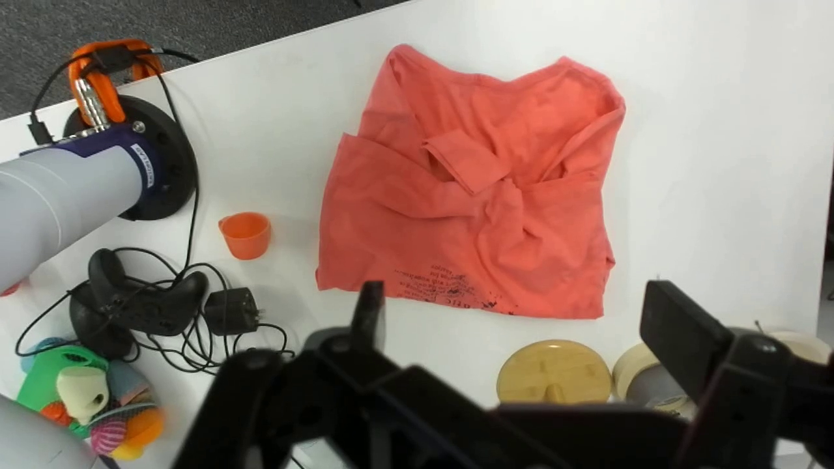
In a smallest-to-largest lineup, would putting the shirt seen at <444, 222> before the cup be a mistake?
a: no
b: yes
b: yes
If the camera pans right, will the game controller drift toward the middle of the frame?
a: no
b: yes
a: no
